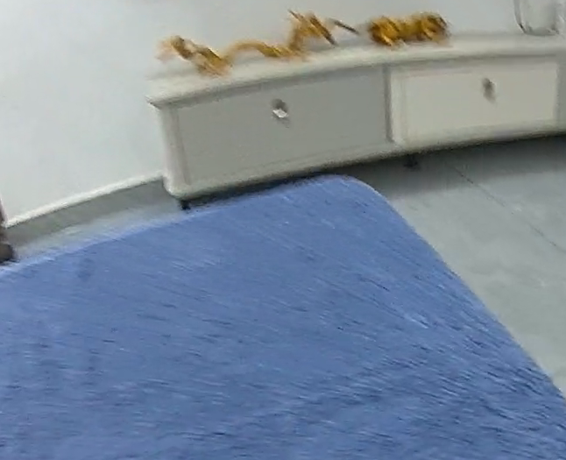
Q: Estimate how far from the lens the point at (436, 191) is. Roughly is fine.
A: Depth: 1545 millimeters.
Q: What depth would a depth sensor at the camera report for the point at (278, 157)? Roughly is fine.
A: Maybe 1497 millimeters.
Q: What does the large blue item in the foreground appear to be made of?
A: Soft, fuzzy fabric
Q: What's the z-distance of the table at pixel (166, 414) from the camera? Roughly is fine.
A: Looks like 276 millimeters.
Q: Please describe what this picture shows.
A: The slightly blurred picture shows a fuzzy blue surface in front of a low, pale cabinet with drawers, on top of which stand golden ornaments, one of them resembling a dragon.
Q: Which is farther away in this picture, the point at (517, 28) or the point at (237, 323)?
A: the point at (517, 28)
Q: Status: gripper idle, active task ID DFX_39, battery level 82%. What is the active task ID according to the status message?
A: DFX_39
